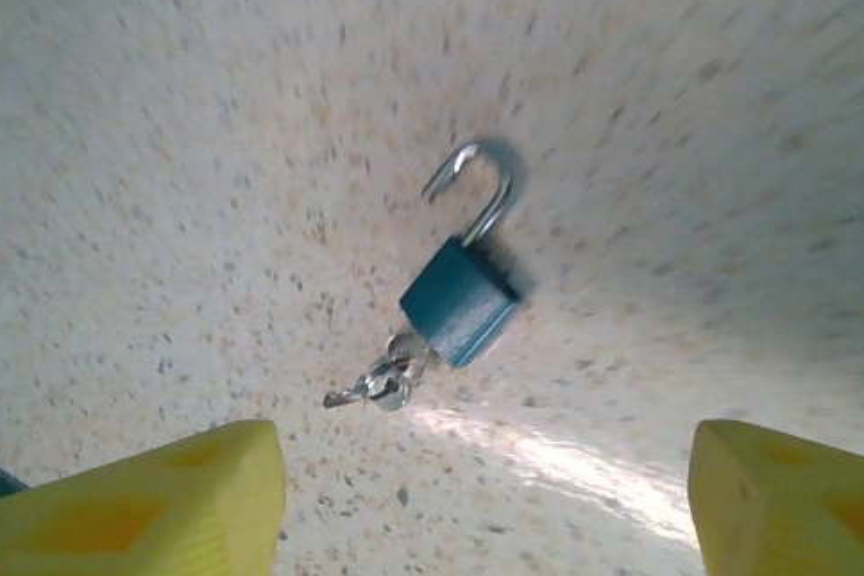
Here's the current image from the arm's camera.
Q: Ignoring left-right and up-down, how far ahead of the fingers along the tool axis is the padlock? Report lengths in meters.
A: 0.076 m
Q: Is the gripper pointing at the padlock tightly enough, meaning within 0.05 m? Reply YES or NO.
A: YES
